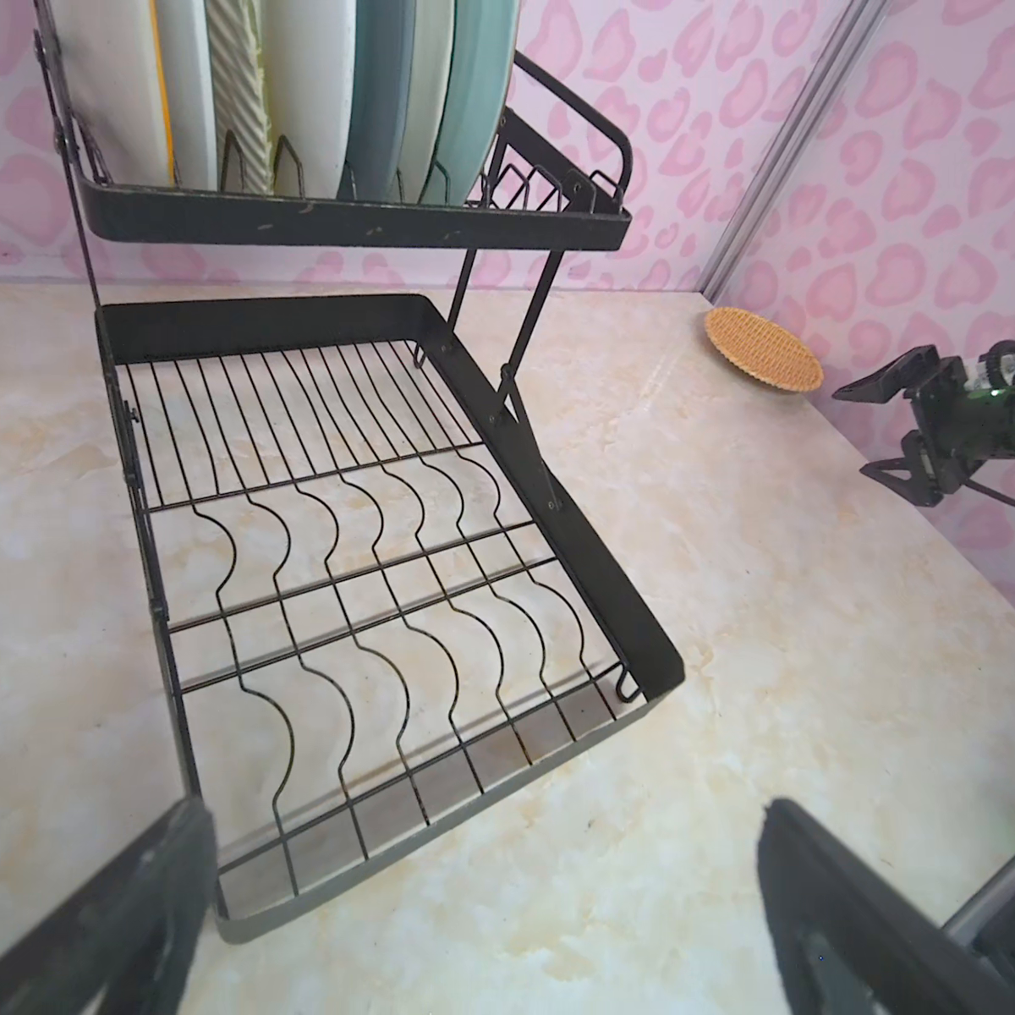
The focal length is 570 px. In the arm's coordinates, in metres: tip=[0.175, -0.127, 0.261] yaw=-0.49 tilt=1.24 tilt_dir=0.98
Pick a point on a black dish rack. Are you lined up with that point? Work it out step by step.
Black dish rack: pixel (376, 543)
Going straight down, the gripper lands at: (331, 998)
Offset right in the picture ≈ -0.009 m (measured in the arm's xy plane; from this camera angle, the point appears right of the landing spot)
Offset up in the picture ≈ 0.255 m
Picture right, in the arm's axes = (cos(yaw), sin(yaw)) = (cos(-0.49), sin(-0.49)) = (0.882, -0.471)
Picture up, in the arm's axes = (-sin(yaw), cos(yaw)) = (0.471, 0.882)
Move = offset right × picture right + offset up × picture up = -0.009 × (0.882, -0.471) + 0.255 × (0.471, 0.882) = (0.112, 0.229) m
Goal = tip + move = (0.175, -0.127) + (0.112, 0.229) = (0.287, 0.102) m
Distance to move = √(0.112² + 0.229²) = 0.255 m
Lined up (within 0.02 m)? 0.255 ≥ 0.02, so no
